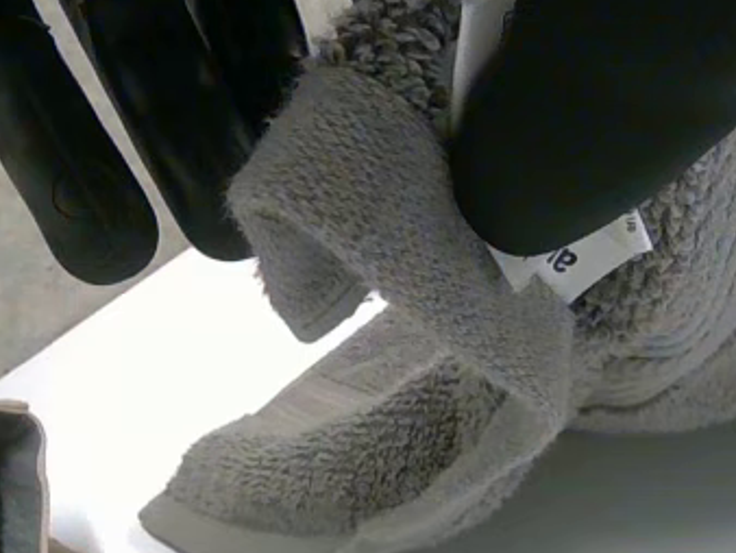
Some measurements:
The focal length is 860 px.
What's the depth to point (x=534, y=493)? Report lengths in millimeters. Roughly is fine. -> About 283 mm
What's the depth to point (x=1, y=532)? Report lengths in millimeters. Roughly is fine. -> About 303 mm
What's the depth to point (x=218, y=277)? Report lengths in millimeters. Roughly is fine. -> About 603 mm
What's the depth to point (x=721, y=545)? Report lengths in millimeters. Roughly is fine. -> About 237 mm
